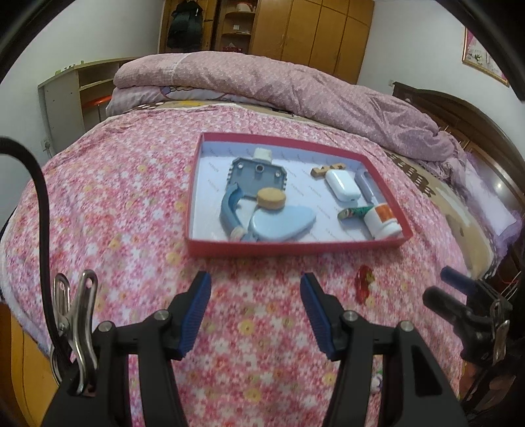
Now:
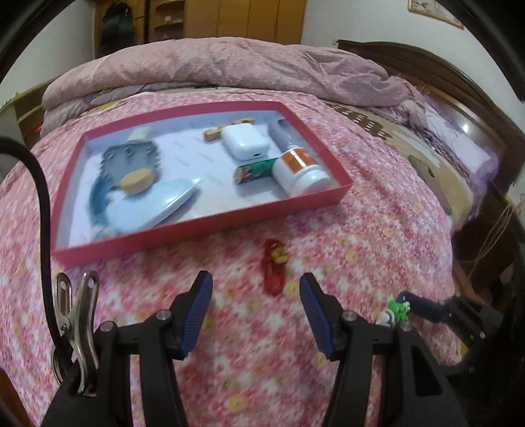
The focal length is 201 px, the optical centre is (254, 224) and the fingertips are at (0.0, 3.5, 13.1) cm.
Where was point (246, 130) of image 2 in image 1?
[346, 177]
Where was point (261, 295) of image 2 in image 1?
[353, 302]
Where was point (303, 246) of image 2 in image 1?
[378, 273]
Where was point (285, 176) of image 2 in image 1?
[375, 223]
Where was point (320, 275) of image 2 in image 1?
[386, 295]
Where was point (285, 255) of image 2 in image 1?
[372, 277]
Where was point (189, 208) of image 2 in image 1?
[308, 231]
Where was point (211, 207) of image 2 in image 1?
[324, 234]
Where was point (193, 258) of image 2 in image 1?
[313, 269]
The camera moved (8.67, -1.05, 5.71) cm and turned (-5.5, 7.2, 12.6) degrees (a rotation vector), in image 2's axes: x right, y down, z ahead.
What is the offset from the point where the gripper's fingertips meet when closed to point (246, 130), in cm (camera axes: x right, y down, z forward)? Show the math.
Same point in image 1: (346, 177)
Lens distortion: too large to triangulate
Depth ≈ 21.1 cm
Right of the camera ≈ -0.8 cm
Down from the camera ≈ -10.7 cm
Offset = (right, down, depth) - fingertips = (-0.8, -10.7, 21.1) - (0.0, 3.5, 13.1) = (-0.8, -14.2, 8.0) cm
Would the fingertips close on that exact spot? no
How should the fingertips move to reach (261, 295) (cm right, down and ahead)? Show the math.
Same point in image 1: (353, 302)
Lens distortion: too large to triangulate
Depth ≈ 13.9 cm
Right of the camera ≈ 0.5 cm
Down from the camera ≈ 5.1 cm
Offset = (right, down, depth) - fingertips = (0.5, 5.1, 13.9) - (0.0, 3.5, 13.1) = (0.5, 1.6, 0.8) cm
Would the fingertips close on that exact spot? maybe
